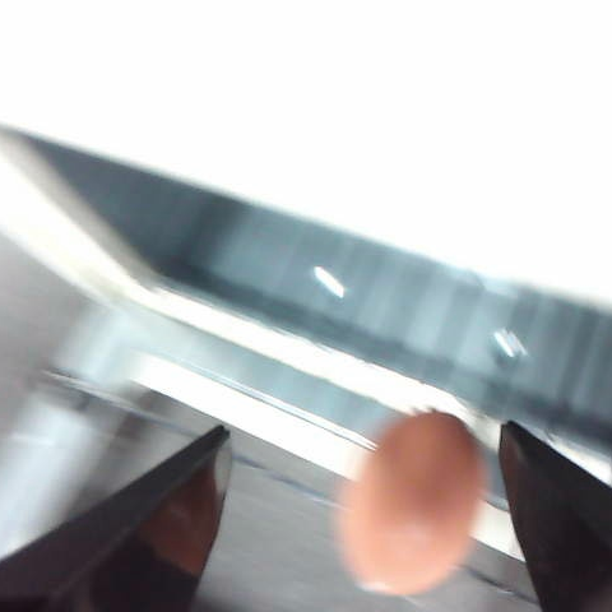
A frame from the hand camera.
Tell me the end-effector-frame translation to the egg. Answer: right by 1.3cm; down by 4.4cm; forward by 3.3cm
